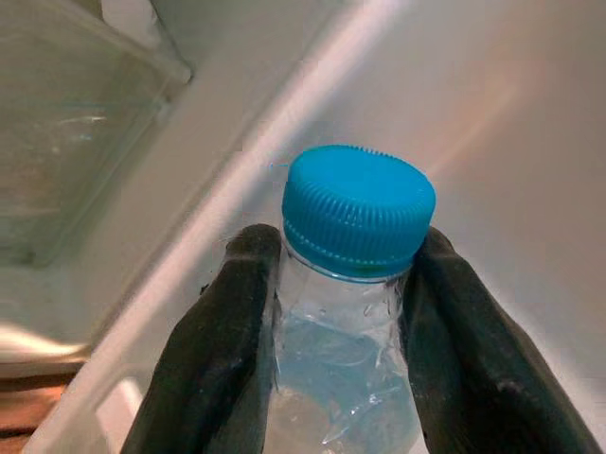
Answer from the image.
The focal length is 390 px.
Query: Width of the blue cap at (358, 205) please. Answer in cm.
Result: 2.9 centimeters
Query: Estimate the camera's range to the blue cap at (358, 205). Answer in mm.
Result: 68 millimeters
